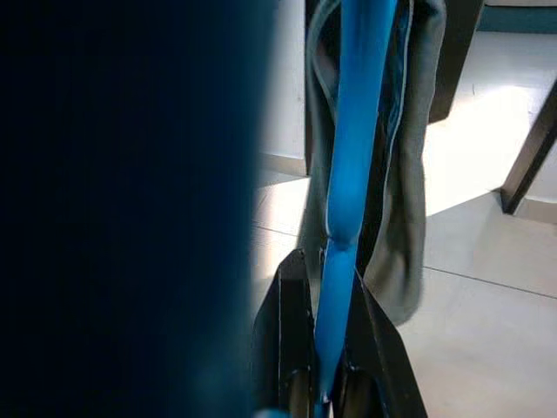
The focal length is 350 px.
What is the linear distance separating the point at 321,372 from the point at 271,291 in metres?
0.020

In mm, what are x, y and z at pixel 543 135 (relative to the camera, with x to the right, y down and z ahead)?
(779, -199, 1028)

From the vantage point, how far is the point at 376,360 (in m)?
0.069

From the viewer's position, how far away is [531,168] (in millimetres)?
1077

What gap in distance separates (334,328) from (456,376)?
3.004ft

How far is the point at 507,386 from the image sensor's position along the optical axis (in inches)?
31.27

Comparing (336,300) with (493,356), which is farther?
(493,356)

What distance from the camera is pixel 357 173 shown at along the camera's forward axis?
0.210 feet

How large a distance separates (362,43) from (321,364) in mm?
60

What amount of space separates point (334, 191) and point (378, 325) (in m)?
0.032

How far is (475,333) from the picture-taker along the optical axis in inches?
34.06

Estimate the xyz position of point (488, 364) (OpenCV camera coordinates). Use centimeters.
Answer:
(49.5, 37.9, 82.1)

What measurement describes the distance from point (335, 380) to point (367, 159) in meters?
0.045

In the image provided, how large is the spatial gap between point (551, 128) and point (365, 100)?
1.228m

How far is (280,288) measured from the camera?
82 millimetres

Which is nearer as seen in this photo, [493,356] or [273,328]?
[273,328]

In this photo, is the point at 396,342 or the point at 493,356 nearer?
the point at 396,342

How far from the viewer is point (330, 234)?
0.219 feet

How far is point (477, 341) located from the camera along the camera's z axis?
33.56 inches

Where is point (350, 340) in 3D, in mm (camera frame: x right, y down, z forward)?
(15, 28, 71)

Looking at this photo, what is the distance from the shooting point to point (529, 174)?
1.083 meters
